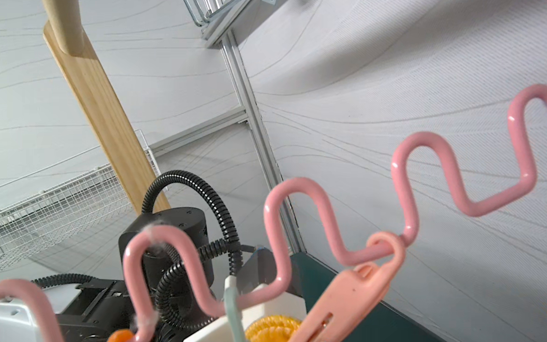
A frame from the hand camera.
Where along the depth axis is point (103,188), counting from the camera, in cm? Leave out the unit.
68.2
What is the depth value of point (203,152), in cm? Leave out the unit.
78.2
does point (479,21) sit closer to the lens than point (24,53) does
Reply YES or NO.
YES
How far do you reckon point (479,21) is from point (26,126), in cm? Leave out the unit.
76.9
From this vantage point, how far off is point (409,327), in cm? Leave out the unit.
54.4
